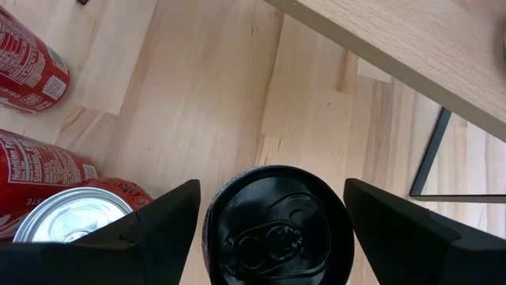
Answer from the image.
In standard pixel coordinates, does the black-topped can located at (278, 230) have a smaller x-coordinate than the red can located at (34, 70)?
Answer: no
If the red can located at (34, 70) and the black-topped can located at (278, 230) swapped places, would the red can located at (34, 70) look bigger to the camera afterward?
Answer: yes
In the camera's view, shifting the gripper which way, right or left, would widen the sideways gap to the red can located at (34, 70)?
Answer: right
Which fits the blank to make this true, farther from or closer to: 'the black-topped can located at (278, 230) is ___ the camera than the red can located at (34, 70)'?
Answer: closer to
